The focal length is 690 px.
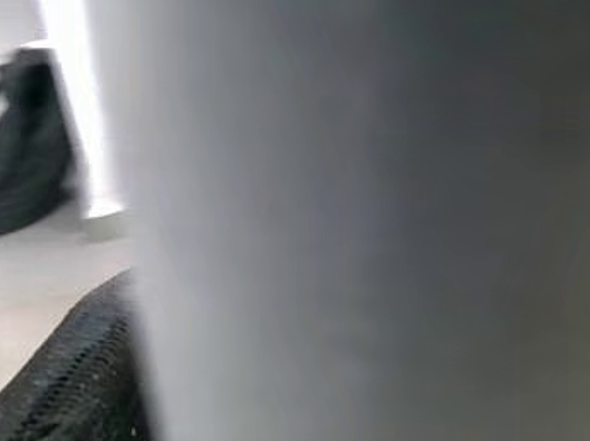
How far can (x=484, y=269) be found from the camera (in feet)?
0.161

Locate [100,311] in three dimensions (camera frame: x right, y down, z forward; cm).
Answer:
(-1.9, 0.9, 7.4)

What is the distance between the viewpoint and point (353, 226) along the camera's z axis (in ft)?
0.167

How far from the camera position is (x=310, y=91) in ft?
0.155

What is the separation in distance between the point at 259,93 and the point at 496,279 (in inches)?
0.84

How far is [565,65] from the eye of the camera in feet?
0.135

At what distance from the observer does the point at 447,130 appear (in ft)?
0.148

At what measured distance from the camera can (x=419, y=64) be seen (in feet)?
0.143

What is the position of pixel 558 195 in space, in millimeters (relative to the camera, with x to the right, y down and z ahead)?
(17, -2, 45)

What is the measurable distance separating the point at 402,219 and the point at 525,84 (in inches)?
0.50

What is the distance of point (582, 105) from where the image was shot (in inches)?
1.65

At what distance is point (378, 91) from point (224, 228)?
18 millimetres

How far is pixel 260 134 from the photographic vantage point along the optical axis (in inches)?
1.99

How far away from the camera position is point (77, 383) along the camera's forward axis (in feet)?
0.221

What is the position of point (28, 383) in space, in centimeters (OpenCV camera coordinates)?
(-2.4, 1.5, 6.9)
